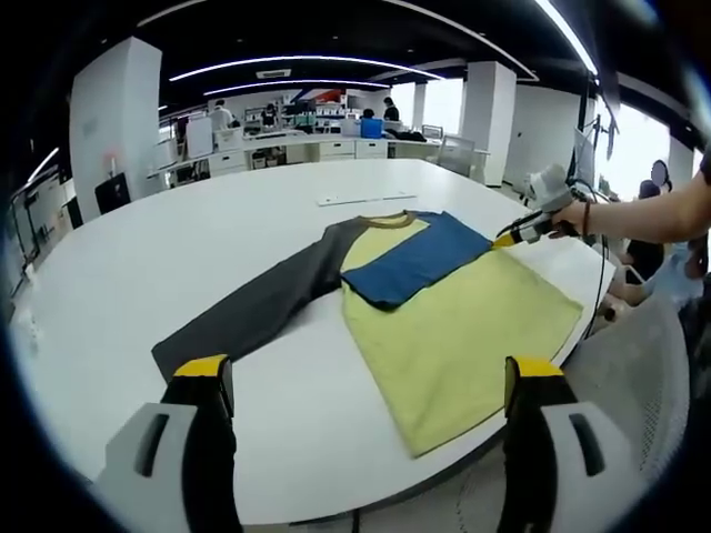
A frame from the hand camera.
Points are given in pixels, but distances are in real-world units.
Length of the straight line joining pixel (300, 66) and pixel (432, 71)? About 3.465 metres.
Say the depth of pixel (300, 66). About 4.295 metres.
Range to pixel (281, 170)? About 0.926 metres.
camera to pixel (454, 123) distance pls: About 4.760 metres.
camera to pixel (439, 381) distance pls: About 0.209 metres.
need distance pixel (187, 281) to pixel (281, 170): About 0.758 metres.
